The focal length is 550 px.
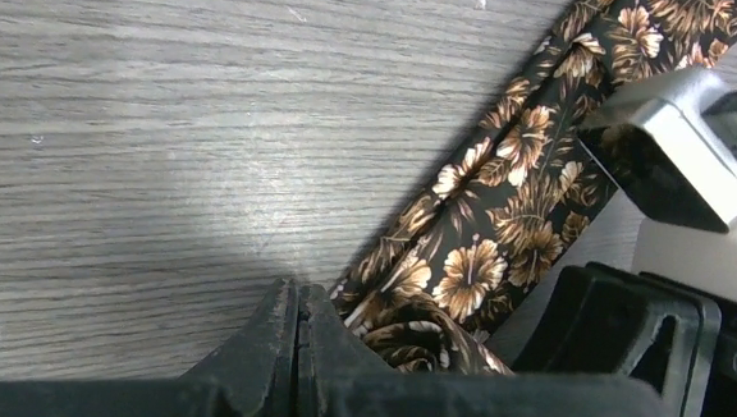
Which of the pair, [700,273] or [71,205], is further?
[700,273]

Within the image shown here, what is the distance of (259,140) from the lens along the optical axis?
0.138m

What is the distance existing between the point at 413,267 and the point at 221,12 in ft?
0.275

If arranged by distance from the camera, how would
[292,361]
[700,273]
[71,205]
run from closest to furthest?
[292,361] < [71,205] < [700,273]

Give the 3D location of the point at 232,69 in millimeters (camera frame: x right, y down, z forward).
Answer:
(-33, -33, 131)

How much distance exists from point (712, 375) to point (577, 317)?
0.034m

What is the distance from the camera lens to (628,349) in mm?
144

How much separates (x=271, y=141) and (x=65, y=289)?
6.1 centimetres

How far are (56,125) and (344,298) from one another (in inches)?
3.34

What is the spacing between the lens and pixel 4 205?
0.108 m

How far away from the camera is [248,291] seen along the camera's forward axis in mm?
143

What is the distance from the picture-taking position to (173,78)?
0.407ft

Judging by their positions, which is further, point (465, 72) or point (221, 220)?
point (465, 72)

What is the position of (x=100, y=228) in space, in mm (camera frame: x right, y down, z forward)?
(-61, 4, 120)

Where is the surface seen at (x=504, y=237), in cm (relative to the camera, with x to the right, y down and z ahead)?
(4.1, 0.9, 17.3)

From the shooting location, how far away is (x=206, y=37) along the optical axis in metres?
0.127

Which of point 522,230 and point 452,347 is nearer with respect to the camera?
point 452,347

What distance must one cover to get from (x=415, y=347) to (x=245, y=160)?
0.066 metres

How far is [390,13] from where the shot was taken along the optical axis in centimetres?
15.3

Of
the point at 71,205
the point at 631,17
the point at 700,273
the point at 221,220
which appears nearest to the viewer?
the point at 71,205

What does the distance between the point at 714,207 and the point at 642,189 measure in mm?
24

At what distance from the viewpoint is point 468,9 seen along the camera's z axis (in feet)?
0.550

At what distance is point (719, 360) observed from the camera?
0.143 metres
